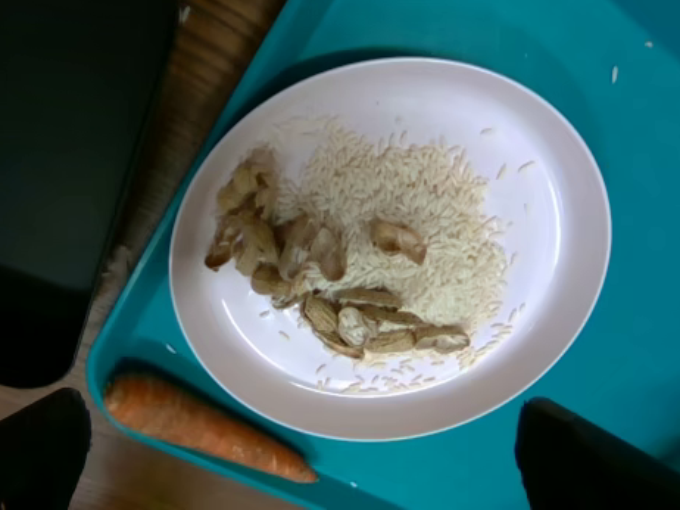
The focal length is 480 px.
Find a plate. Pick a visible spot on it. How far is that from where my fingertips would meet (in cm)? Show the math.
Where the fingertips would meet: at (299, 416), depth ~ 9.5 cm
Plate: at (445, 102), depth ~ 18.5 cm
Forward = object depth - fingertip depth = 18.5 - 9.5 = 9.0 cm
Right of the fingertips ~ 5.5 cm
Down from the fingertips ~ -8.9 cm
Distance = sqrt(forward**2 + right**2 + down**2) = sqrt(9.0**2 + 5.5**2 + (-8.9)**2) = 13.8 cm
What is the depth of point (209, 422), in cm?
24.4
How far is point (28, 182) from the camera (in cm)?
20.4
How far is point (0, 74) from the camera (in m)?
0.185
